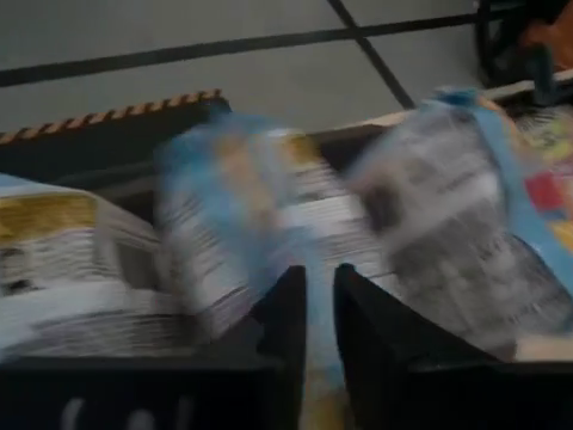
Operator: How distant is point <285, 326> from point <102, 293>? In centimeters, please. Round it. Return JSON.
Robot: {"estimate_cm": 8}
Operator: quick q: point <285, 326> farther from cam than point <17, 81>? Return JSON.
Robot: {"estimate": false}
Operator: Any idea how far point <166, 44> is from point <124, 96>? In centimeters, please. Round it. Return JSON.
Robot: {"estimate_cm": 29}
Operator: Please report the distance between the lens and point <166, 44>. In centimeters, please. Round it. Return JSON.
Robot: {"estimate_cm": 144}
